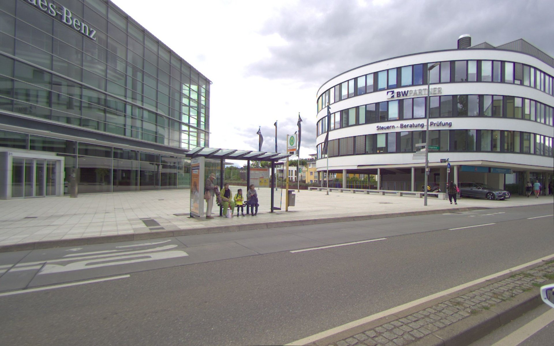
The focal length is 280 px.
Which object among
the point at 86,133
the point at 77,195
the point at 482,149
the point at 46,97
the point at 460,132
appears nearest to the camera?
the point at 77,195

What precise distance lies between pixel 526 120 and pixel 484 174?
7554mm

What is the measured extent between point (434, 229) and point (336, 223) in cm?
302

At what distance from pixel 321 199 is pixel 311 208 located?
6013 mm

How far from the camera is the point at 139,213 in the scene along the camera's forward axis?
39.7ft

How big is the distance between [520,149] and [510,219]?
3075cm

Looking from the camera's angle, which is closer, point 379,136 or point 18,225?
point 18,225

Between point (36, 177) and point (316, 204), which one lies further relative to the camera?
point (36, 177)

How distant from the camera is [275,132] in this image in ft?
122

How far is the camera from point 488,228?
29.0ft

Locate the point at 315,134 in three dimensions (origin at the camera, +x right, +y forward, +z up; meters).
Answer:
(6.02, 46.65, 6.36)

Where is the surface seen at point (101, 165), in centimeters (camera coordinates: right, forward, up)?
(-3337, 5329, 169)

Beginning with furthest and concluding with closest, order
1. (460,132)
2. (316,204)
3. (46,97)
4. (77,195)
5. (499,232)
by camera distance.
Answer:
(46,97) > (460,132) > (77,195) > (316,204) > (499,232)

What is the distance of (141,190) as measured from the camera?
2791cm

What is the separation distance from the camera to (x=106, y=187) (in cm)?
2563

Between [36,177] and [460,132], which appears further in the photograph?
[460,132]

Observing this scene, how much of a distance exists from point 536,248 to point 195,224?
846cm

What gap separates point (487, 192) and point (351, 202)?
14.9 metres

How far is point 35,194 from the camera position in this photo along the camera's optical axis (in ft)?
62.4

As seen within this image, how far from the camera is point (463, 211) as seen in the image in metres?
13.8

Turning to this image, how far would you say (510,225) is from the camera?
9.42 m

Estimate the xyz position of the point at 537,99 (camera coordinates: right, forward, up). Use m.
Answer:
(30.36, 33.43, 8.53)

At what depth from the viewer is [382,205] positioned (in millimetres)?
15356
